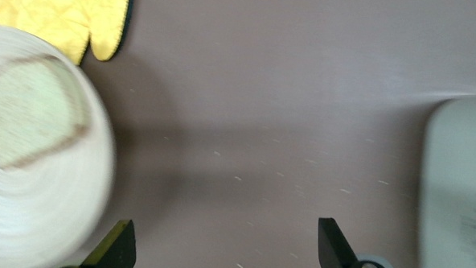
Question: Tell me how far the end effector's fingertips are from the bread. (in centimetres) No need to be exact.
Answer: The bread is 39 cm away.

